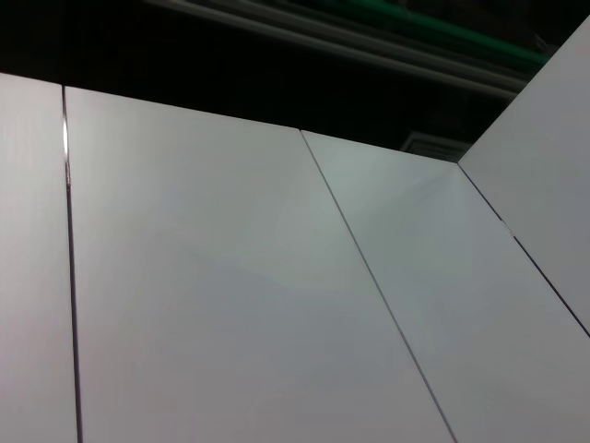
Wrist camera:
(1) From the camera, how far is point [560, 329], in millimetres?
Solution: 944
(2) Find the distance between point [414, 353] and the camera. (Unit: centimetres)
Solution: 72.6
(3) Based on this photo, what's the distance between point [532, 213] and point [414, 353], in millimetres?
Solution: 550
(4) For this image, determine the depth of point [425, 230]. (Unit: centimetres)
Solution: 98.0
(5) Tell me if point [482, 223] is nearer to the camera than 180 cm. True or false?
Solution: True
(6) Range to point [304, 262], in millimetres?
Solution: 755
